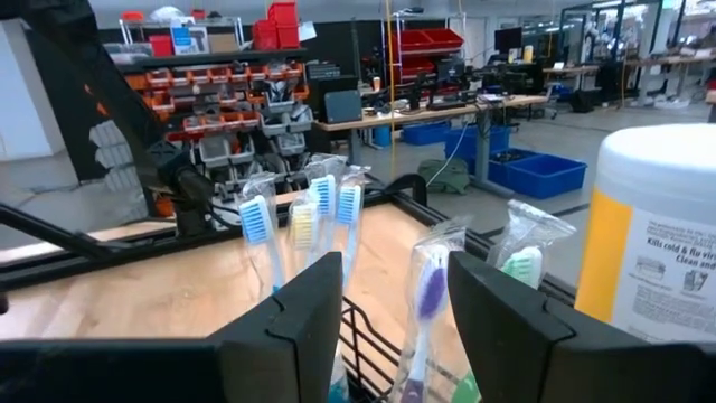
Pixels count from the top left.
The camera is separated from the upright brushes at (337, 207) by 0.25 m.
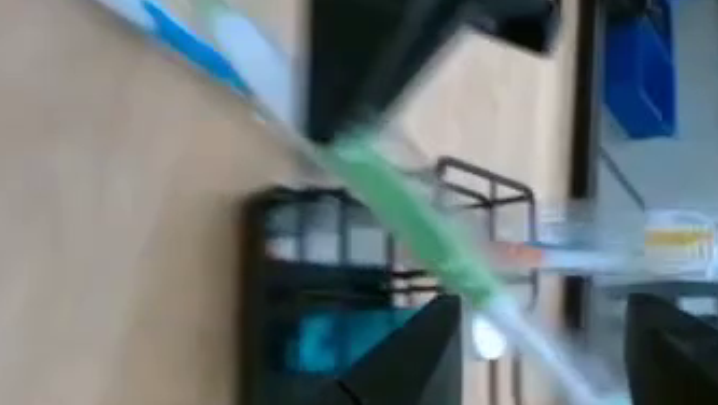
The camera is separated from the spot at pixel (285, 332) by 0.29 m.
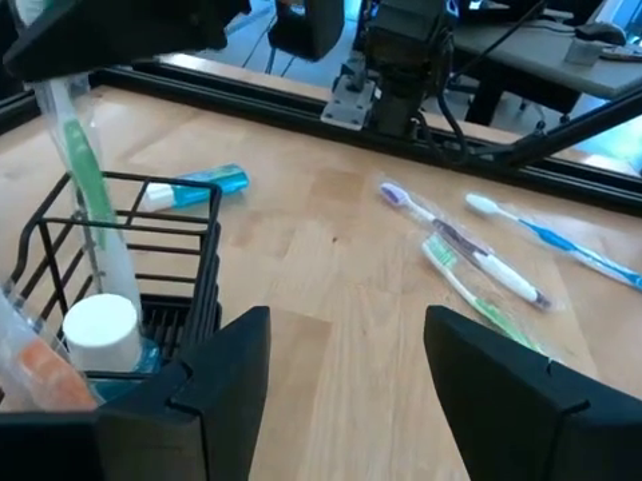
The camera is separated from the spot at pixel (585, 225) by 0.46 m.
